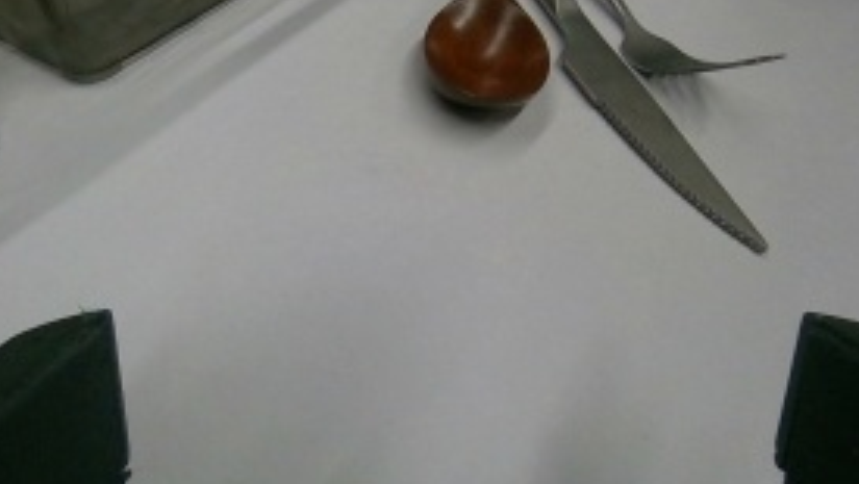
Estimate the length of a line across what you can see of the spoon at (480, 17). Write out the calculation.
Real size ≈ 3.2 cm
Opposite edges: (424, 37), (516, 5)
Size in pixels = √((516 − 424)² + (37 − 5)²) = 97 px
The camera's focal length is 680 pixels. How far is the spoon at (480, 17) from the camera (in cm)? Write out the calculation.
Distance from the camera = focal length × real size ÷ size in pixels = 680 × 3.2 ÷ 97 = 22.4 cm
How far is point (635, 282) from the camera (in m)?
0.18
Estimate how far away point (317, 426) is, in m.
0.15
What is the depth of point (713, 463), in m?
0.15
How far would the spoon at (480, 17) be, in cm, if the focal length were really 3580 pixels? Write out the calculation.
Distance from the camera = focal length × real size ÷ size in pixels = 3580 × 3.2 ÷ 97 = 118.1 cm
